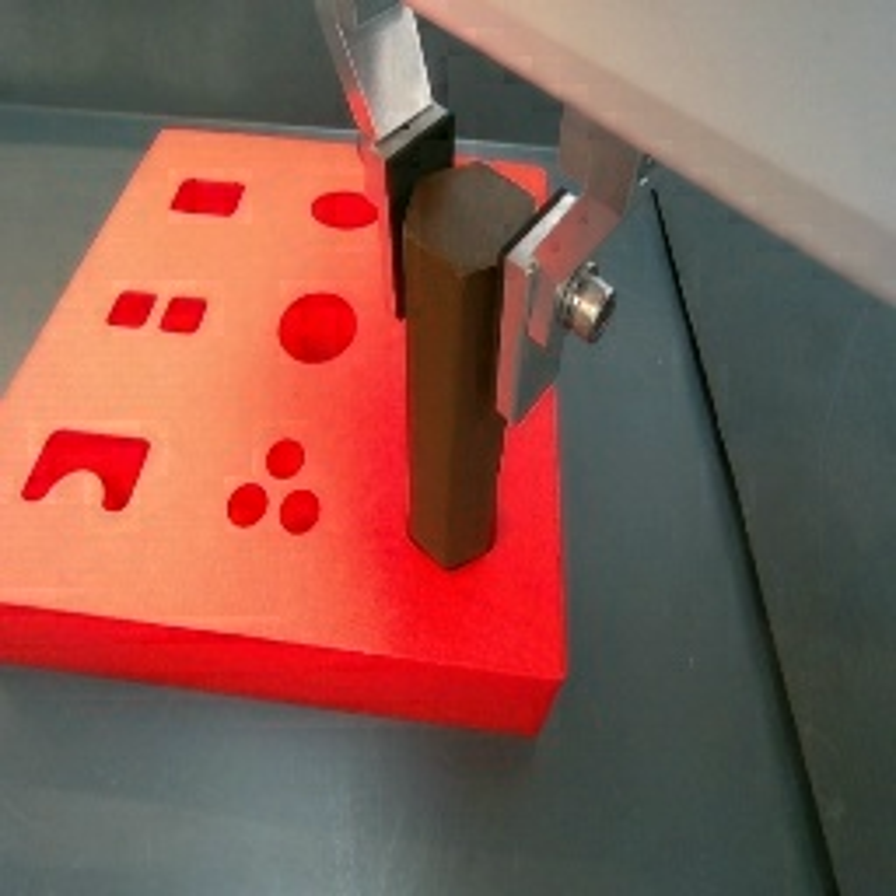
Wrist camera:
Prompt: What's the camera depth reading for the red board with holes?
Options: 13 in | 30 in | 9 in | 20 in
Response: 9 in

